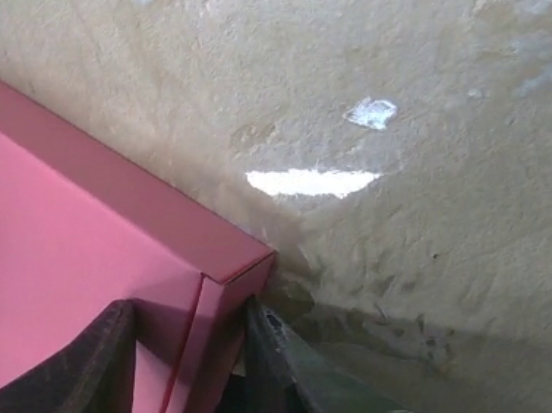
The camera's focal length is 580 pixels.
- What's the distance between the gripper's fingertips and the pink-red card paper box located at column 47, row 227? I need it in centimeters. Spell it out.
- Five centimetres.
